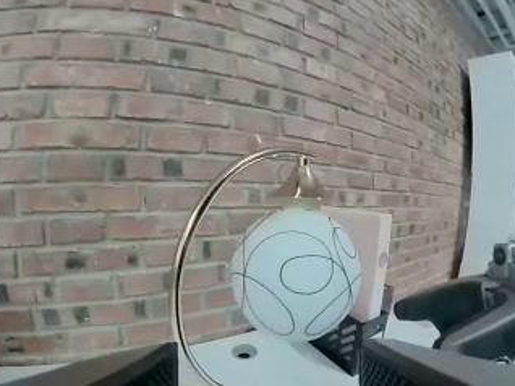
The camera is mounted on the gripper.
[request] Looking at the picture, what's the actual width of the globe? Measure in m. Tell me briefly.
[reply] The real width of the globe is roughly 0.115 meters.
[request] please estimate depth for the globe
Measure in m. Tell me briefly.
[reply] The globe sits 0.189 meters from the camera.
